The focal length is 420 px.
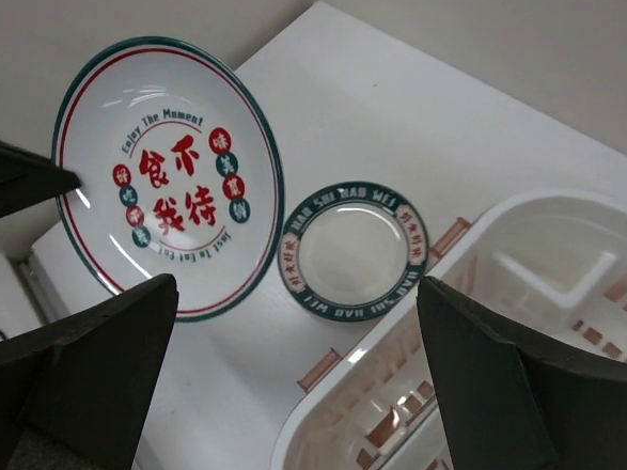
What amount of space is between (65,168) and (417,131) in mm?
475

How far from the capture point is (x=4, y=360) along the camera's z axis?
7.1 cm

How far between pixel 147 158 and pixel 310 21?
597 millimetres

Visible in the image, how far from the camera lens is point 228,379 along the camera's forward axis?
0.536 metres

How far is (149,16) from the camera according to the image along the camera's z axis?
24.68 inches

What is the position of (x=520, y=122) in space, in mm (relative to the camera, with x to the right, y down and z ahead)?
(297, -162, 597)

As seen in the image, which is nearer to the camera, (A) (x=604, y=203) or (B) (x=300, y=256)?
(A) (x=604, y=203)

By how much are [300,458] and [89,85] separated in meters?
0.332

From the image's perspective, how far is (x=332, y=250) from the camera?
1.876ft

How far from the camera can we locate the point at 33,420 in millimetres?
74

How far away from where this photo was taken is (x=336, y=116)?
67.4 centimetres

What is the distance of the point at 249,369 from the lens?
0.536m

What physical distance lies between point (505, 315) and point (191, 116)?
1.324ft

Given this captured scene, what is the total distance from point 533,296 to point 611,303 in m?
0.106

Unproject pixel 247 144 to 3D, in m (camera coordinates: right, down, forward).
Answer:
(-0.043, -0.058, 0.270)

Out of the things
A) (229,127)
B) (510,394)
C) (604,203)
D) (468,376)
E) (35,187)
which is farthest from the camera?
(604,203)

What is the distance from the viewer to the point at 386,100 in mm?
665

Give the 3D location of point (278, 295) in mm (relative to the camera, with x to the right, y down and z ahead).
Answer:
(-48, 81, 569)

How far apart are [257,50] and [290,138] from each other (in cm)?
23.6

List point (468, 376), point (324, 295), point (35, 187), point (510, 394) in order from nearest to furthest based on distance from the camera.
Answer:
1. point (510, 394)
2. point (468, 376)
3. point (35, 187)
4. point (324, 295)

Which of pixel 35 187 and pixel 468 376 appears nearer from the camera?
pixel 468 376

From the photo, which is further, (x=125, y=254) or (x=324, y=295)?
(x=324, y=295)

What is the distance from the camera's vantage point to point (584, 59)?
1.606 ft
